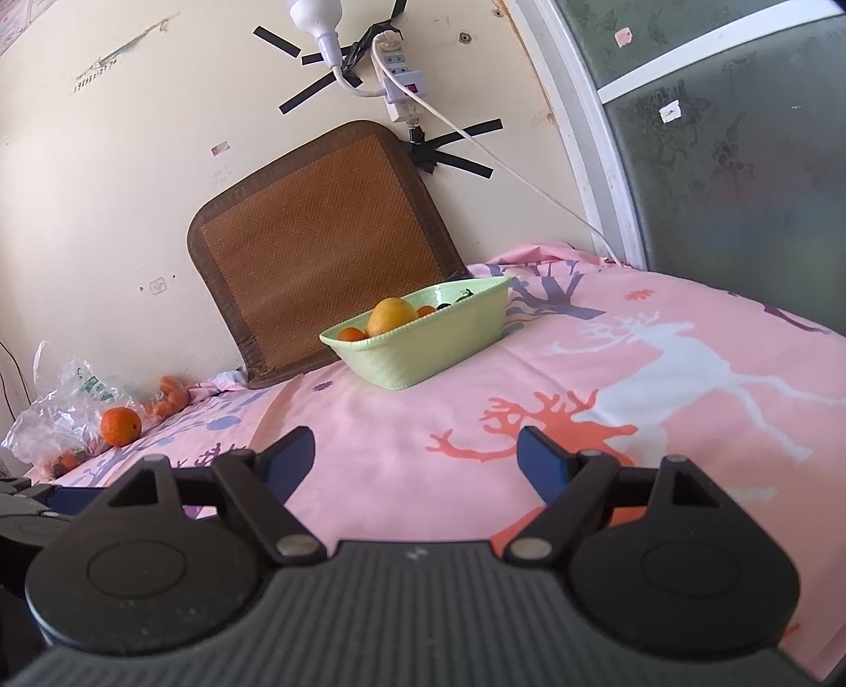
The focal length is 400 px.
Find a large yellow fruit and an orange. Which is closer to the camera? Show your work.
Large yellow fruit: at (392, 313), depth ≈ 39.1 cm
Orange: at (119, 423), depth ≈ 46.5 cm
Compare the depths: 39.1 < 46.5
Closer to the camera: large yellow fruit
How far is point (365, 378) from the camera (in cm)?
39.3
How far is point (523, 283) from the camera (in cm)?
51.2
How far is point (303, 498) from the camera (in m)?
0.227
